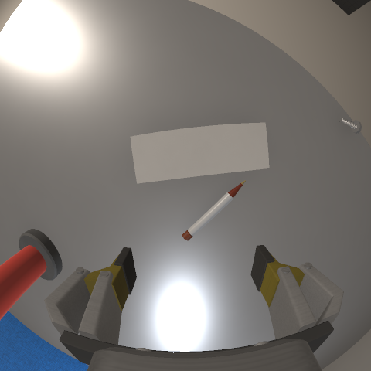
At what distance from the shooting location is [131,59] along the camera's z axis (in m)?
0.165

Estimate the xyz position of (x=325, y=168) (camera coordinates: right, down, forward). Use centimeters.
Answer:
(18.6, -2.2, 18.7)

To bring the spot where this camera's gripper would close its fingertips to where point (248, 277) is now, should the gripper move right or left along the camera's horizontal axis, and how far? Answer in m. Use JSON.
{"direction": "right", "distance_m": 0.082}

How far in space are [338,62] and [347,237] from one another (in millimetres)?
1522

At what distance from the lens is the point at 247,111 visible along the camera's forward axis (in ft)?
0.580

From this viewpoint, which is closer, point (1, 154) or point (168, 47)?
point (168, 47)

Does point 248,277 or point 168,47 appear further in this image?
point 248,277

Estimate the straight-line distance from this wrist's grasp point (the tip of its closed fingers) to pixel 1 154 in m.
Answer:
0.343

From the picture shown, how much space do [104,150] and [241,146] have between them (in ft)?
0.480

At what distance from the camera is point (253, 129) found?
0.155m

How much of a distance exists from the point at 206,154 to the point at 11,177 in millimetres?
303

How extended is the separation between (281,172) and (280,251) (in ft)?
0.358

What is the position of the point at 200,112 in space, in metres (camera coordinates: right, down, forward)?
(0.016, -0.077, 0.178)

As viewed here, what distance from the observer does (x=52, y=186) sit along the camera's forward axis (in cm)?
19.7

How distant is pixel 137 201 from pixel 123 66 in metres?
0.159

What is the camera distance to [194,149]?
0.526ft

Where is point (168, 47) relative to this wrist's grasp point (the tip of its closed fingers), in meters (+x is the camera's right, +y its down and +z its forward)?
(-0.026, -0.207, 0.056)

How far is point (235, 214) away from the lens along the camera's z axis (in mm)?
200

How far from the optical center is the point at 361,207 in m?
0.198

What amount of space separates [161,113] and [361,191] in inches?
12.66

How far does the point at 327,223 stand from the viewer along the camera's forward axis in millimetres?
203

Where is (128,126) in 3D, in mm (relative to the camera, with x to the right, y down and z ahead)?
(-62, -64, 182)

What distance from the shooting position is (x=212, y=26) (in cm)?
15.5
